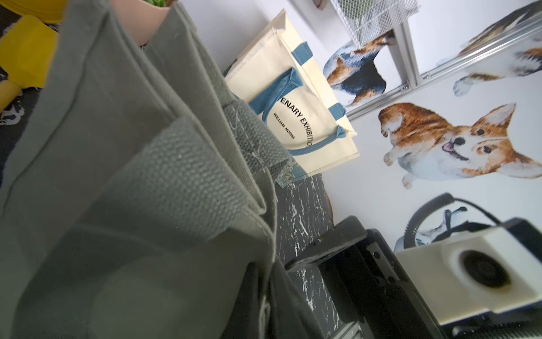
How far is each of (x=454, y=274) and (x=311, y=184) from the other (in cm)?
63.4

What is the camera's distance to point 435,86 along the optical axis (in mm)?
675

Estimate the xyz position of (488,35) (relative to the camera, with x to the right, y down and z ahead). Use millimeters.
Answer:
(671, -364, 568)

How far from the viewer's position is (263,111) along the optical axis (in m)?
0.399

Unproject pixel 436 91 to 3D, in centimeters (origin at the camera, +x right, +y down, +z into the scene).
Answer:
(60.8, -24.6, 67.0)

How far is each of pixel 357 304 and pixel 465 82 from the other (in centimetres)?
82.6

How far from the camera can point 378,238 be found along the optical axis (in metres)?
0.174

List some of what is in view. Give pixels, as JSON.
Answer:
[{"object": "bag", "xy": [131, 175]}]

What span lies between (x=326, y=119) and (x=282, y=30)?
0.184 m

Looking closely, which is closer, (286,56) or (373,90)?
(286,56)

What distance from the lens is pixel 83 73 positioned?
0.276 feet

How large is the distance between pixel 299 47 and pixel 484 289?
0.438 metres

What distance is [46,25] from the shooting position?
0.942 ft

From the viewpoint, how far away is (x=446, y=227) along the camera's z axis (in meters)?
0.597

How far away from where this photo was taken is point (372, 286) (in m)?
0.157

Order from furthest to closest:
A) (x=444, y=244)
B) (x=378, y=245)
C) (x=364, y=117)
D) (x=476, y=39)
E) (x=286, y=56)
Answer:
(x=364, y=117), (x=476, y=39), (x=286, y=56), (x=378, y=245), (x=444, y=244)

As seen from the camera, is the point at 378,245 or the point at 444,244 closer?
the point at 444,244

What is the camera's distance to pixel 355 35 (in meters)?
0.372
